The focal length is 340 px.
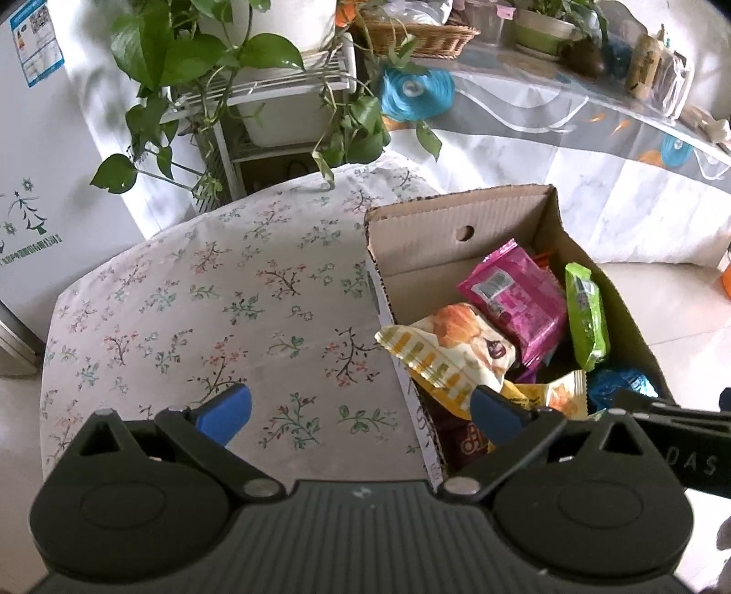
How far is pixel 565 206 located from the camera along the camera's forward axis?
569 millimetres

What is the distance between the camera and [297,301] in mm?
325

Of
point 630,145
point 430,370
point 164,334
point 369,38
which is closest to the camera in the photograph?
point 430,370

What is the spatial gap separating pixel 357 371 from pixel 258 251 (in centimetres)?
18.8

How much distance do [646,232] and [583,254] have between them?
629 mm

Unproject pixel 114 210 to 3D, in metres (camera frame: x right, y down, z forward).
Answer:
(-0.322, -0.126, 0.346)

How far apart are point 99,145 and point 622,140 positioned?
0.801 metres

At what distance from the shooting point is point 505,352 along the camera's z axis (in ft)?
0.622

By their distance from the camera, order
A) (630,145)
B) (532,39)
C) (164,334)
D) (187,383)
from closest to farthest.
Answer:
(187,383) → (164,334) → (630,145) → (532,39)

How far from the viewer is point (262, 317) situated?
314 mm

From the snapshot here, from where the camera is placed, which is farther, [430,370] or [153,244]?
[153,244]

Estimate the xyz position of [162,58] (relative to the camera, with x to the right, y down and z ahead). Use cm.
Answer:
(-16.8, -20.9, 19.1)

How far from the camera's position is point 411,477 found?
0.226 metres

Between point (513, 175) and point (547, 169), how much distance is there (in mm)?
67

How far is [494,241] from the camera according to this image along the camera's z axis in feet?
1.042

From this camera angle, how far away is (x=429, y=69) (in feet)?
1.228

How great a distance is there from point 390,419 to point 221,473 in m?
0.205

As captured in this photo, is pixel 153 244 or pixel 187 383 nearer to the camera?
pixel 187 383

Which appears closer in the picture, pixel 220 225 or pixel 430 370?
pixel 430 370

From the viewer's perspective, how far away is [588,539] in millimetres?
37

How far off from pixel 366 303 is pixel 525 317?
14.8 centimetres

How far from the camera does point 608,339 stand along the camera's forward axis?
0.229 meters

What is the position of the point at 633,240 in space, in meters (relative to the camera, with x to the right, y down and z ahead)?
(0.676, -0.167, 0.634)
